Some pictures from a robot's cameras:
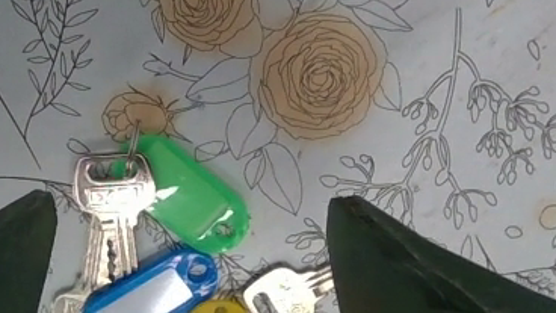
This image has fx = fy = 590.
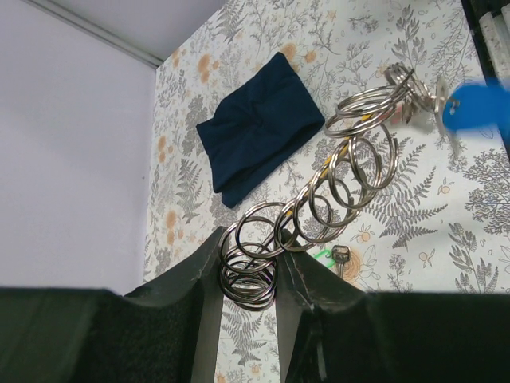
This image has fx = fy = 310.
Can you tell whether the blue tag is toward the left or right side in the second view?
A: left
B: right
B
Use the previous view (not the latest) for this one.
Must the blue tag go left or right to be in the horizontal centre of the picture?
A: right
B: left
A
